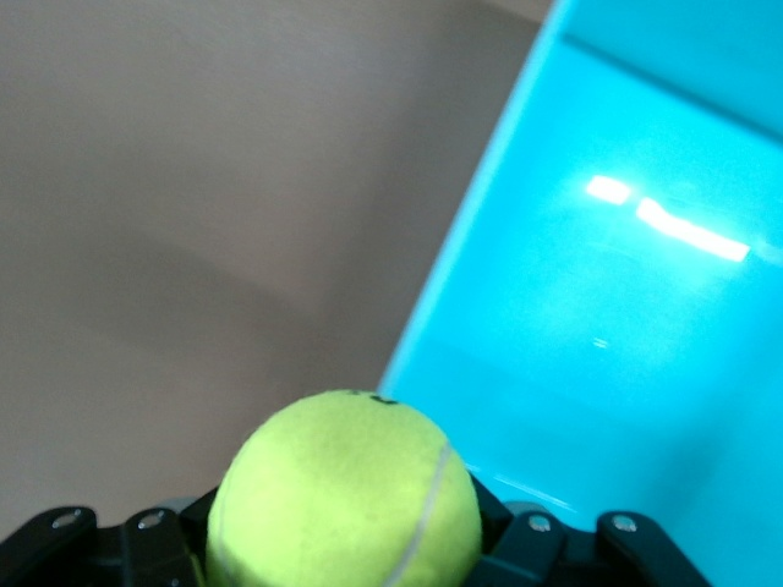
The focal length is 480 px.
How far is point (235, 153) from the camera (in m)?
0.26
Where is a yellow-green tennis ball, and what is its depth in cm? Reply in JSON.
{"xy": [349, 492], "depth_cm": 10.3}
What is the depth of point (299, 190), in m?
0.27
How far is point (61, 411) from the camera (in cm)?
29.8
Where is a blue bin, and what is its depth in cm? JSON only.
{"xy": [591, 345], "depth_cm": 28.7}
